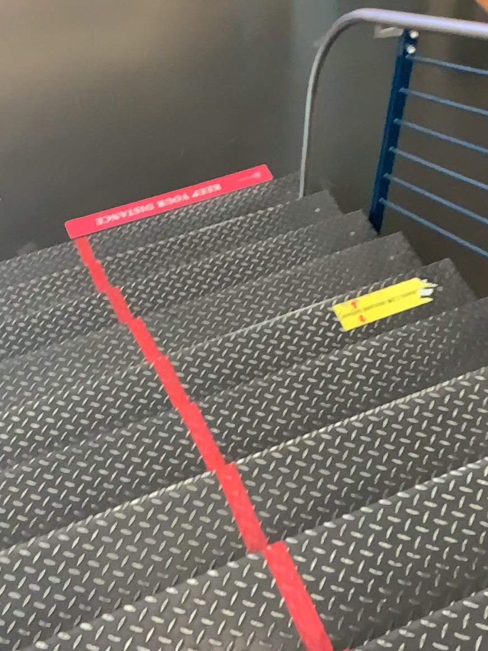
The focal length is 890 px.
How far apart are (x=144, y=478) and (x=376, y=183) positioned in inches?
94.3

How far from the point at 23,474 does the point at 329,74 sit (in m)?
2.96

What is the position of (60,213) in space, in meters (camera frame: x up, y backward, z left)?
(0.52, -4.21, 0.85)

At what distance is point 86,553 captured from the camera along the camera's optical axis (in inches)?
79.2

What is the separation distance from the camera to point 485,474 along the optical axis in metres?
1.95

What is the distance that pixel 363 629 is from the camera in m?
1.67

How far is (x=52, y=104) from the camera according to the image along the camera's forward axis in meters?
4.62

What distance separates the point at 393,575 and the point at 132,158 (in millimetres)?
3055

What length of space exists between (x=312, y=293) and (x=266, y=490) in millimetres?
1102

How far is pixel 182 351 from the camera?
109 inches

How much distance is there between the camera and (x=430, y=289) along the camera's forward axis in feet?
9.40

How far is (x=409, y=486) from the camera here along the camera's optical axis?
6.49ft

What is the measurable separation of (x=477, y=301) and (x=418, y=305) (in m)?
0.18

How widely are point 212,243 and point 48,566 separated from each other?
1.84 meters

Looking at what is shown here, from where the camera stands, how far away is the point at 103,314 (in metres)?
3.18

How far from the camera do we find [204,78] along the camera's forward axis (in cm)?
475

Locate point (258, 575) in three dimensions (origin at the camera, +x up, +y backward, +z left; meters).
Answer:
(-0.51, -1.82, -0.03)

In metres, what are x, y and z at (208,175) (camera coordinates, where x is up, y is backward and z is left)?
(0.72, -4.34, 0.17)
